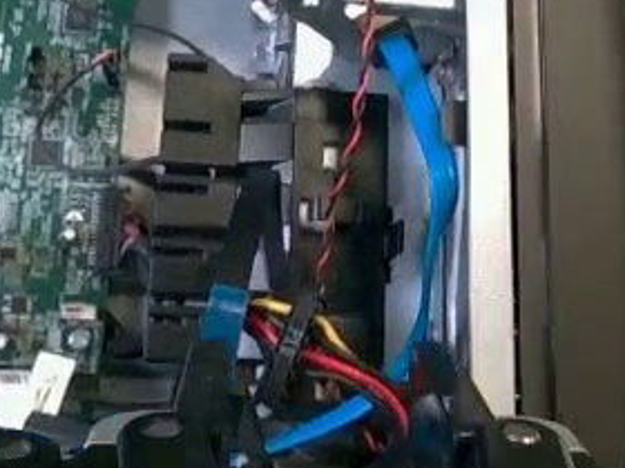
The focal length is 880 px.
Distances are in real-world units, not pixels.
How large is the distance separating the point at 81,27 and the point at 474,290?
0.223 meters

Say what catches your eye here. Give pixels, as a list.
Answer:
- blue cable (434, 172)

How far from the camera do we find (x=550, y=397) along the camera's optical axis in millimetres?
210

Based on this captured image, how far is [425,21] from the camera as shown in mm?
255

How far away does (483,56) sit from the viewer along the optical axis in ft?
0.721

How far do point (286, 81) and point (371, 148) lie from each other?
0.141ft

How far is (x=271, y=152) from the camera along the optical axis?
0.924 feet

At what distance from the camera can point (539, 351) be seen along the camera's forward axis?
0.693 ft

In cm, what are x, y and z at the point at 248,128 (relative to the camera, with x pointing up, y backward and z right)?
(3.5, -28.4, -2.1)

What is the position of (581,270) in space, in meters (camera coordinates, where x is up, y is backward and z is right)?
(-0.008, -0.214, 0.063)

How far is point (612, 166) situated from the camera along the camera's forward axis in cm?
21.9

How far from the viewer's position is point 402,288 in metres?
0.273

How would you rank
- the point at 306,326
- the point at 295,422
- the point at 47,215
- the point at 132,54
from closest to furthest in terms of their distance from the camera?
the point at 306,326
the point at 295,422
the point at 47,215
the point at 132,54

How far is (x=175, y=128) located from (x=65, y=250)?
9.2 centimetres

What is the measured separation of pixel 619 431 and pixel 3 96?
0.262 m

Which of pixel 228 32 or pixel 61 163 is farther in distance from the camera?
pixel 228 32

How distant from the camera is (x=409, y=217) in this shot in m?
0.280

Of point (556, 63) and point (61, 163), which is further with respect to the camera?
point (61, 163)
